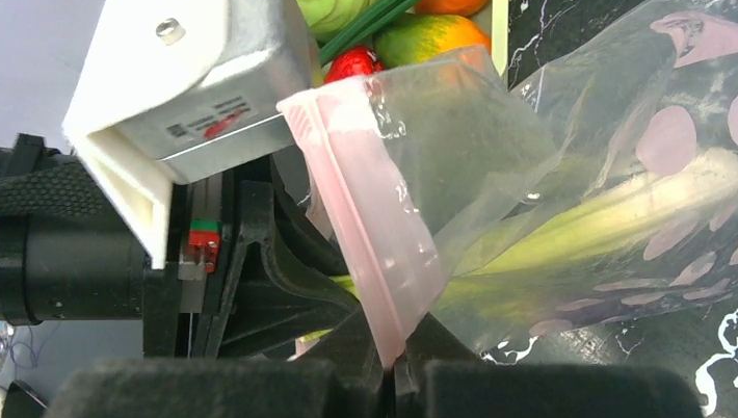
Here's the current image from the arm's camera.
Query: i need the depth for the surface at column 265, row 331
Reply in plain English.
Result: The photo places the surface at column 265, row 331 at a depth of 20.2 cm.
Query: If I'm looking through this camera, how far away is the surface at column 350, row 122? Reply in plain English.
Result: The surface at column 350, row 122 sits 9.8 cm from the camera.
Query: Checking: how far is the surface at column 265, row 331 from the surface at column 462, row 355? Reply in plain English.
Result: Taking depth into account, the surface at column 265, row 331 and the surface at column 462, row 355 are 13.8 cm apart.
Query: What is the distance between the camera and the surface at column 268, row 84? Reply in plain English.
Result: The surface at column 268, row 84 is at a depth of 10.1 cm.
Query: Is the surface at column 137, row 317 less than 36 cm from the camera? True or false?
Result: true
